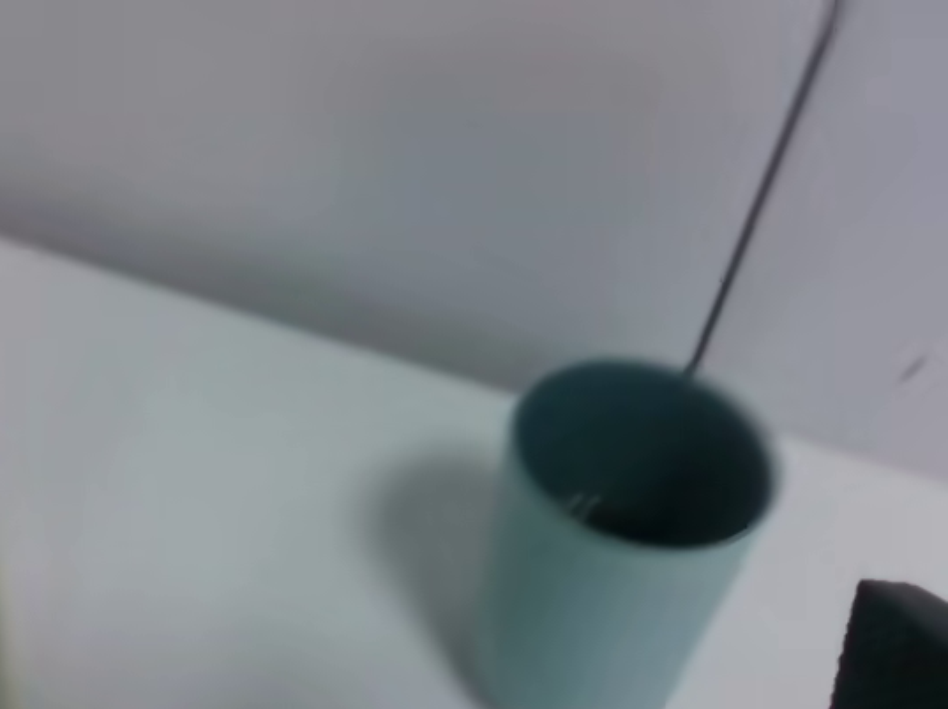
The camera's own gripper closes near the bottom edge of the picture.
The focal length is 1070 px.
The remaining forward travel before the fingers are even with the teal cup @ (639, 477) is 201 mm.
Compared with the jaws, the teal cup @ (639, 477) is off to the right.
